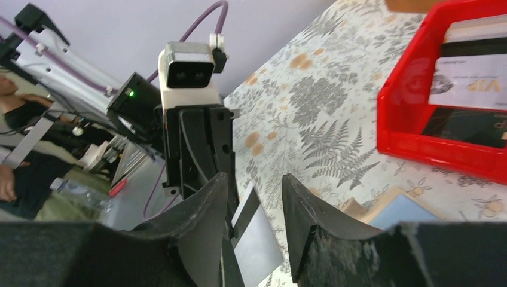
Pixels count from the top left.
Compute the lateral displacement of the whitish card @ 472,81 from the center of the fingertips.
23.6 centimetres right
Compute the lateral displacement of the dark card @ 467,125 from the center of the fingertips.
22.6 centimetres right
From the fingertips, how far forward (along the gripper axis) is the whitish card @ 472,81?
15.2 centimetres
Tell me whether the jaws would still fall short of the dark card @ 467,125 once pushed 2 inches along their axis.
yes
